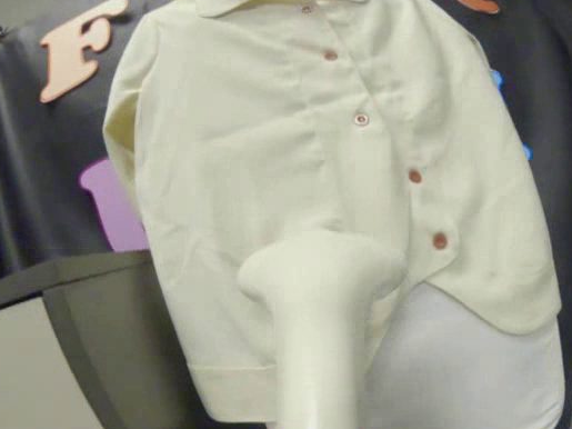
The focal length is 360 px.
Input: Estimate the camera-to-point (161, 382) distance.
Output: Estimated at 26.7 centimeters.
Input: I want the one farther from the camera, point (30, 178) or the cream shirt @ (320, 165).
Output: Point (30, 178), I'd say.
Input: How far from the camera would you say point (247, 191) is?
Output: It's roughly 33.1 centimeters from the lens.
